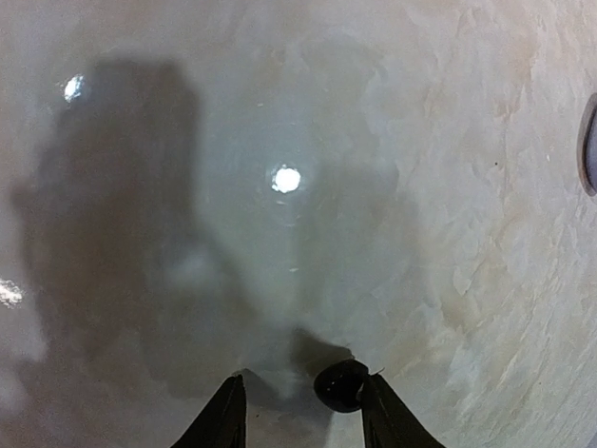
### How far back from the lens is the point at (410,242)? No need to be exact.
Depth: 10 centimetres.

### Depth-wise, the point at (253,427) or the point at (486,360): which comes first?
Closer: the point at (253,427)

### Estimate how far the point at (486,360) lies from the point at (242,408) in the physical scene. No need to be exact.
About 11 centimetres, straight-line.

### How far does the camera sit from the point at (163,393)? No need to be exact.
Depth: 9 centimetres.

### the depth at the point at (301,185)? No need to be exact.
Roughly 9 centimetres.

